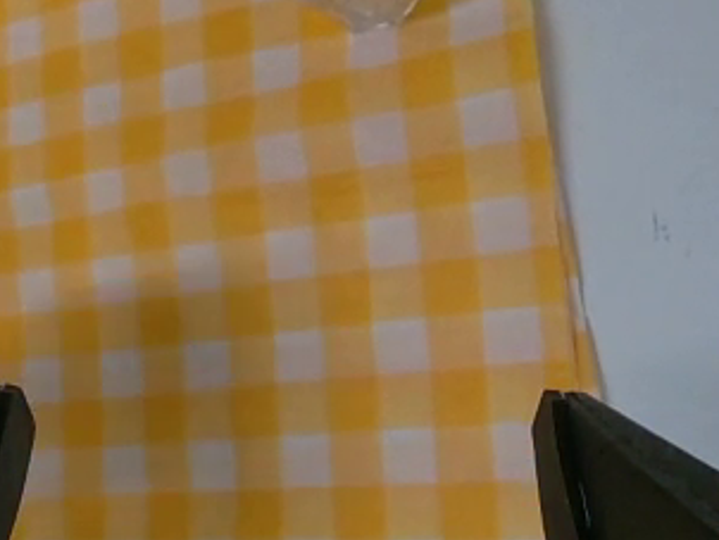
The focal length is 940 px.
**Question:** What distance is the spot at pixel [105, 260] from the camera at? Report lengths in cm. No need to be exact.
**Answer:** Somewhere near 50 centimeters.

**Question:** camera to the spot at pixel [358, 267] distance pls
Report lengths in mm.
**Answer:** I'd estimate 449 millimeters.

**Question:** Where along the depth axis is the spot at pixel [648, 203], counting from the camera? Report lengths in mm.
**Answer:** The depth is 412 millimeters.

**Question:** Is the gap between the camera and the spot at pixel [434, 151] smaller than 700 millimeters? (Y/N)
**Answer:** Y

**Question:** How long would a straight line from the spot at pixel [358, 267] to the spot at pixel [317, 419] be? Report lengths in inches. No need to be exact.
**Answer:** They're about 3 inches apart.

